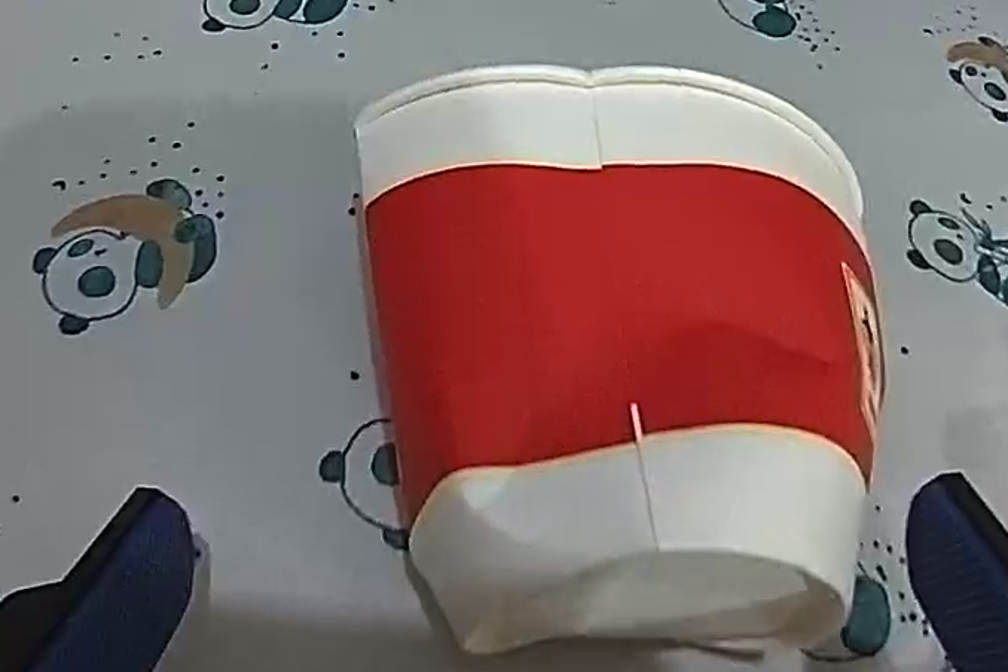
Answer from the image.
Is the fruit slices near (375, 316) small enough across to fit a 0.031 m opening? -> no fruit slices in this image
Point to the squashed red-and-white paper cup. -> (616, 390)
